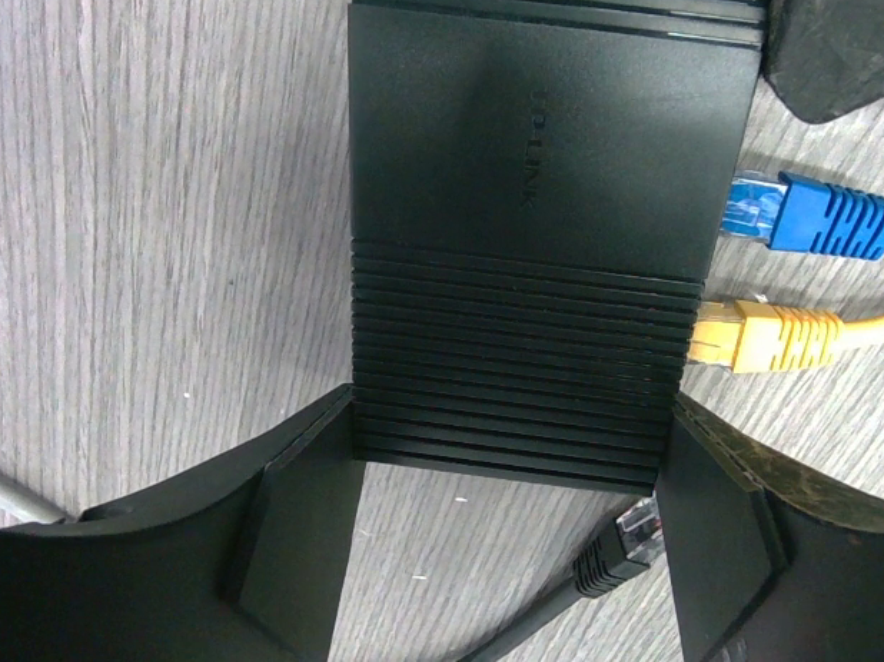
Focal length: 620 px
Which way should I jog the tool to line it up with the yellow plug at [754, 336], left or right? Answer: right
depth of the yellow plug at [754, 336]
In mm, please. Leave out the unit. Answer: 125
